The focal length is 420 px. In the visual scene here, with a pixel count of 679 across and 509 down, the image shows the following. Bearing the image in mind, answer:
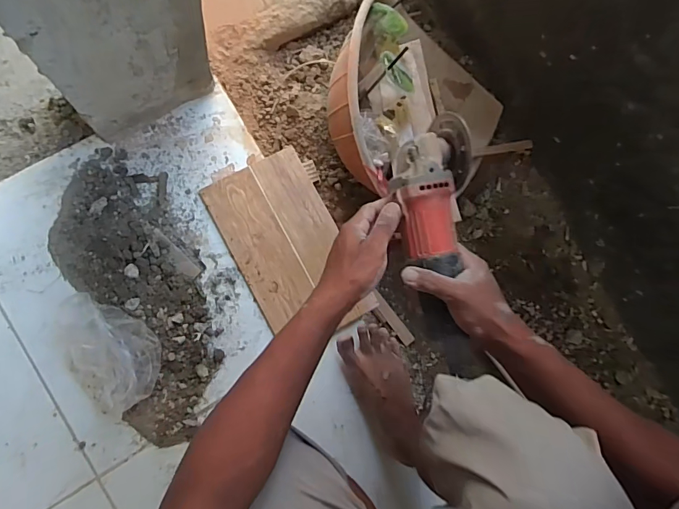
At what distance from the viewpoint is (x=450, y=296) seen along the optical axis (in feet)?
1.549

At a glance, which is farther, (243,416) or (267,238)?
(267,238)

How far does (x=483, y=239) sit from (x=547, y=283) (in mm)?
177

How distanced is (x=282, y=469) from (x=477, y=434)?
0.221m

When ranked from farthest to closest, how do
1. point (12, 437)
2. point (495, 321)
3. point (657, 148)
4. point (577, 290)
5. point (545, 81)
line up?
point (577, 290)
point (545, 81)
point (657, 148)
point (12, 437)
point (495, 321)

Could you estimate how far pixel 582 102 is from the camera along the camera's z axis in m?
0.842

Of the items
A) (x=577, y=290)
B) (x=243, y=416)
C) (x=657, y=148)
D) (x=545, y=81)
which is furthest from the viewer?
(x=577, y=290)

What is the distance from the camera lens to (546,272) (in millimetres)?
1032

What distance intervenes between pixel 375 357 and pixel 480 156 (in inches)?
20.83

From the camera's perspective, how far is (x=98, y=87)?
559 millimetres

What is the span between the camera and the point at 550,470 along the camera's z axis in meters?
0.304

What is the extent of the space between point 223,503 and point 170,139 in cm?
58.5

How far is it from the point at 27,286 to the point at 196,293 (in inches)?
10.64

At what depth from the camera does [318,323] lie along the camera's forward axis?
1.443ft

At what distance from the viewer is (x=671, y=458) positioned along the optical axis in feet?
1.343

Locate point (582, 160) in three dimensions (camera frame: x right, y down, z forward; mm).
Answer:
(483, -188, 909)

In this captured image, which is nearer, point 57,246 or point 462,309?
point 462,309

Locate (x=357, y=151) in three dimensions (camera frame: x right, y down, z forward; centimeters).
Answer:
(3.0, -18.7, 78.1)

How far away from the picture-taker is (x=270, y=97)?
913mm

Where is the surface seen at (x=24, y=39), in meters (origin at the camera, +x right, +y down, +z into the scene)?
(-0.335, -0.229, 0.419)

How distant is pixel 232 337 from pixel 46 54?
1.555ft

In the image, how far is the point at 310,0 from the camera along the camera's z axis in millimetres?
933

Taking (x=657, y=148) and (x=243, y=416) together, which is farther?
(x=657, y=148)
